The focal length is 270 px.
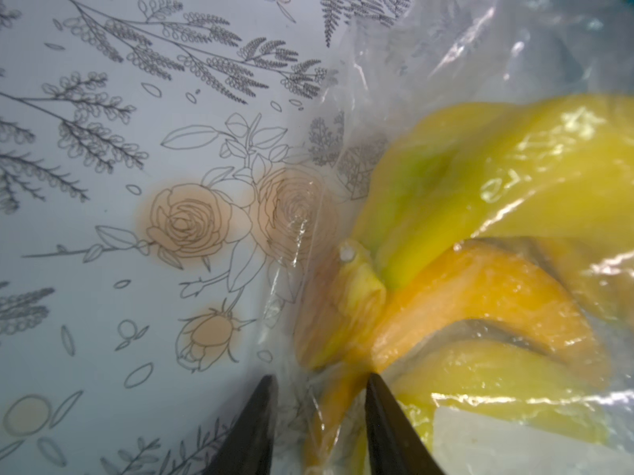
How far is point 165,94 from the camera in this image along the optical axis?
0.102 m

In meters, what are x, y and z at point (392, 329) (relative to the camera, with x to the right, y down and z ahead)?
(0.025, 0.029, 0.089)

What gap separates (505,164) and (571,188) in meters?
0.020

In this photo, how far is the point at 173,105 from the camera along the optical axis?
0.336 feet

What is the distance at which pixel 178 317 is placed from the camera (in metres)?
0.091

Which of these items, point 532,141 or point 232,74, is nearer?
point 532,141

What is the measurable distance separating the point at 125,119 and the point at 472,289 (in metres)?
0.135

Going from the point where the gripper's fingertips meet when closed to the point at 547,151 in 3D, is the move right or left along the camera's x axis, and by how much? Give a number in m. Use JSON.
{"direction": "right", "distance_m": 0.054}

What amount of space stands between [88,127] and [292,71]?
0.085m

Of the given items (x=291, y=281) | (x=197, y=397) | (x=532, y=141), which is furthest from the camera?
(x=291, y=281)

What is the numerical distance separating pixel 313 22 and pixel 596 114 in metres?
0.127

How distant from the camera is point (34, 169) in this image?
8.2cm

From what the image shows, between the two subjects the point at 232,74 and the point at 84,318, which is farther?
the point at 232,74

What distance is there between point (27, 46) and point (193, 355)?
0.359 feet

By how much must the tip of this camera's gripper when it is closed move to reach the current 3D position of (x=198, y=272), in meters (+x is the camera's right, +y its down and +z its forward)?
(-0.043, -0.038, 0.001)

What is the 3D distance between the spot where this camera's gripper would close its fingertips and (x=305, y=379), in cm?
0.7

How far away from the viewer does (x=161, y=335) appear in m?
0.088

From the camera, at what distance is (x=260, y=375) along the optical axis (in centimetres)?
9.9

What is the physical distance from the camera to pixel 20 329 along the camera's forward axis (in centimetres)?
7.5

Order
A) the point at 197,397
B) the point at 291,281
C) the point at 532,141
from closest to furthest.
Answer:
the point at 532,141, the point at 197,397, the point at 291,281

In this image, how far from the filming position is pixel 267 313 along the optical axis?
4.07 inches

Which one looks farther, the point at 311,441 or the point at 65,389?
the point at 311,441

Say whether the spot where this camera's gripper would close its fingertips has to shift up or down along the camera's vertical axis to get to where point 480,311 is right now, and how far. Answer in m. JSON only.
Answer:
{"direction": "up", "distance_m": 0.025}

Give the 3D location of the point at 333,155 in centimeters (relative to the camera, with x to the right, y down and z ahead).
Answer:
(0.8, -3.7, 12.9)

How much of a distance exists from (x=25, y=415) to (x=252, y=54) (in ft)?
0.462

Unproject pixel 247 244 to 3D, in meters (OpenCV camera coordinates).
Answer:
(-0.027, 0.003, 0.105)

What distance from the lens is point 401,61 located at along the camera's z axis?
160mm
